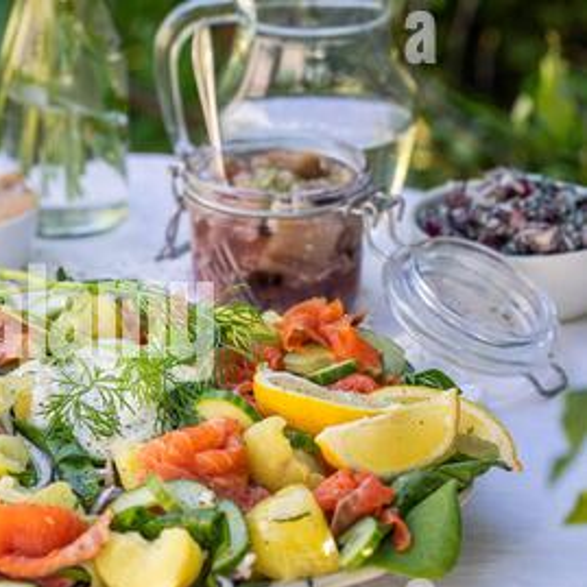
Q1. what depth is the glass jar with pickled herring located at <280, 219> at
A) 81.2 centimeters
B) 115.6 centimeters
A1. B) 115.6 centimeters

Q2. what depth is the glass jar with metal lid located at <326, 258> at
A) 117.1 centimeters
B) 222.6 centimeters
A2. A) 117.1 centimeters

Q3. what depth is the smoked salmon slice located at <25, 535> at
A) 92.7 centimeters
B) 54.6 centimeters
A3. A) 92.7 centimeters

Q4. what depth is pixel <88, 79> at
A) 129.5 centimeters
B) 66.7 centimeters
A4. A) 129.5 centimeters

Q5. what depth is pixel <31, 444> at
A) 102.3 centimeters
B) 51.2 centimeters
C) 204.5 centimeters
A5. A) 102.3 centimeters

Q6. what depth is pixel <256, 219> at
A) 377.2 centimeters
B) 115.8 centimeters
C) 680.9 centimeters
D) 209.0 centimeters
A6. B) 115.8 centimeters

